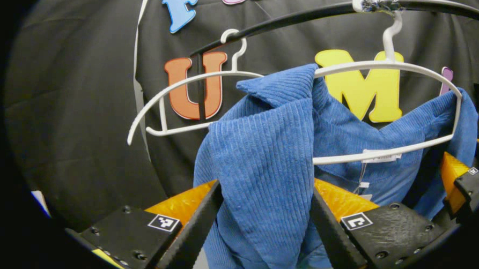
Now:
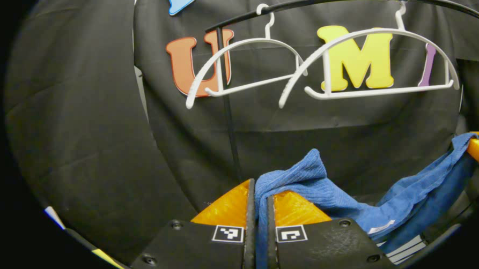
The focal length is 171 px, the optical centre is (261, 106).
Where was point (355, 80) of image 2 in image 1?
[356, 112]
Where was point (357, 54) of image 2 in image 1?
[360, 83]
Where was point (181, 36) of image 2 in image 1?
[178, 56]
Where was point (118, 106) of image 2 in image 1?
[115, 119]
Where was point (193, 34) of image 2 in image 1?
[189, 54]
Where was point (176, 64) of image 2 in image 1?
[172, 84]
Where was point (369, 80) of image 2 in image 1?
[373, 113]
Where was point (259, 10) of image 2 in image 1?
[224, 38]
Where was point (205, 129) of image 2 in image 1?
[196, 150]
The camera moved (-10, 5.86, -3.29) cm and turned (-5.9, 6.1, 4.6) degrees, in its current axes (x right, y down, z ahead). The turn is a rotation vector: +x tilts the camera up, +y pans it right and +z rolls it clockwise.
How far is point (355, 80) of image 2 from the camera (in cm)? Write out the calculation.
Match in image 1: (356, 112)
Lens distortion: too large to triangulate
Depth ≈ 59.8 cm
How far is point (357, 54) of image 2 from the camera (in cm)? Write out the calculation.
Match in image 1: (360, 83)
Lens distortion: too large to triangulate
Depth ≈ 56.5 cm
